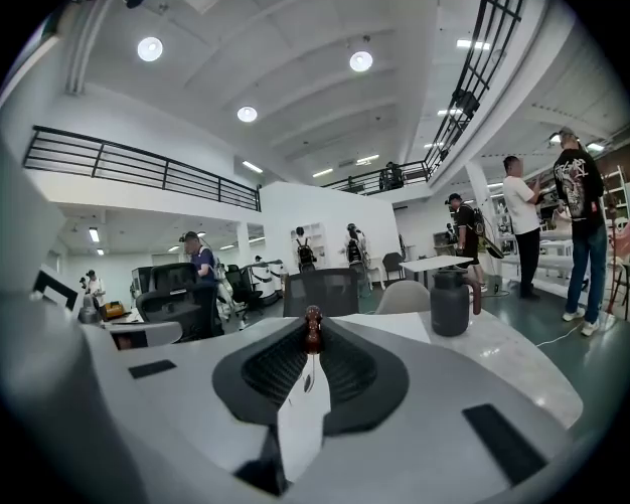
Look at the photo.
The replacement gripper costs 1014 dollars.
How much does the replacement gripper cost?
The replacement gripper costs 1014 dollars.
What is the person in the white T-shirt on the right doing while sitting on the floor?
The person in the white T-shirt is standing, not sitting on the floor.
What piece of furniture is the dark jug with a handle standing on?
A light-coloured table
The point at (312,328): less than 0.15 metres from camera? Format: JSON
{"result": true}
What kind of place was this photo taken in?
A large indoor workspace with an upper level
